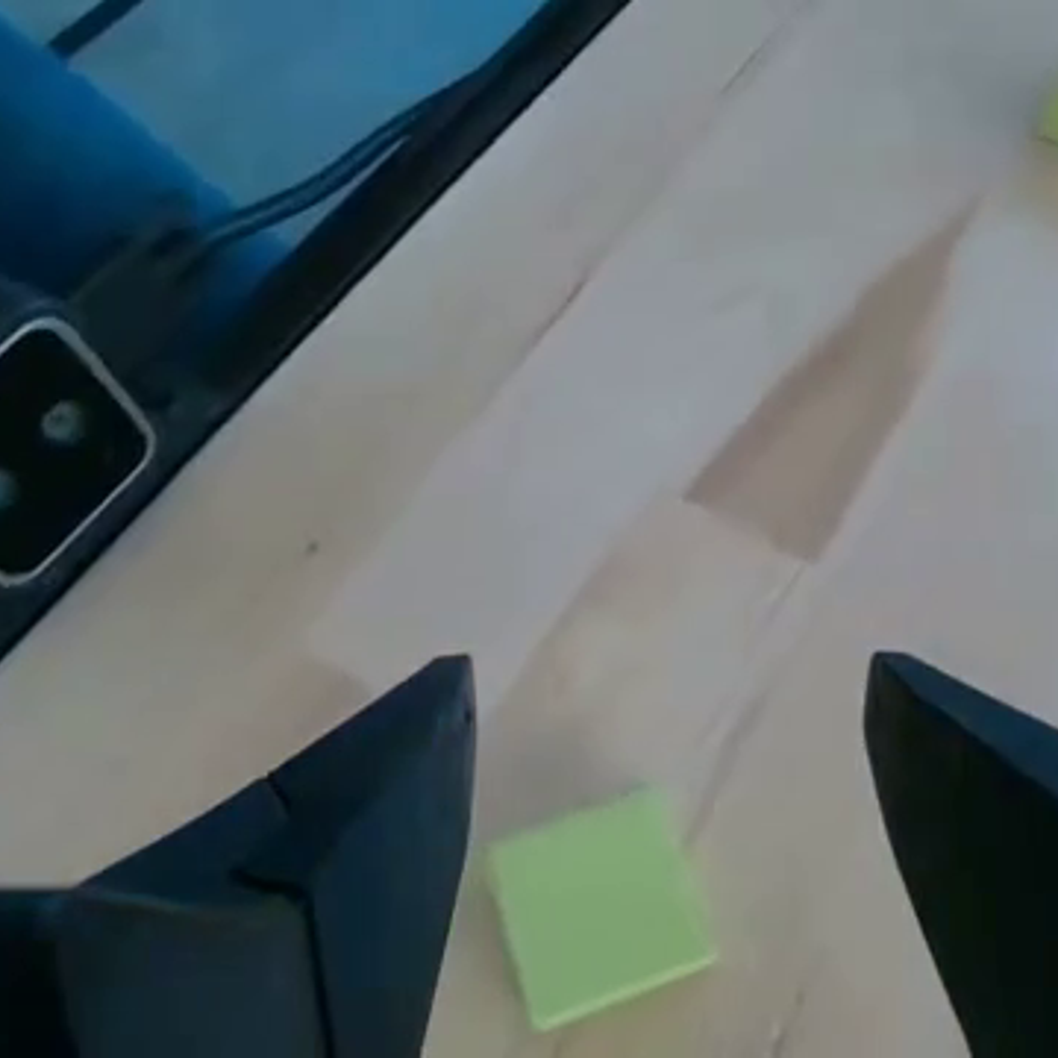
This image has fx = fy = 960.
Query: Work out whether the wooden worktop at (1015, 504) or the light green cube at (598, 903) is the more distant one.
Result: the wooden worktop
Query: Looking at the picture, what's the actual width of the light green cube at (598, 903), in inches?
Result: about 1.4 in
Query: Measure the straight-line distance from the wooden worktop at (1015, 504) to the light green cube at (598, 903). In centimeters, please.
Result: about 11.8 cm
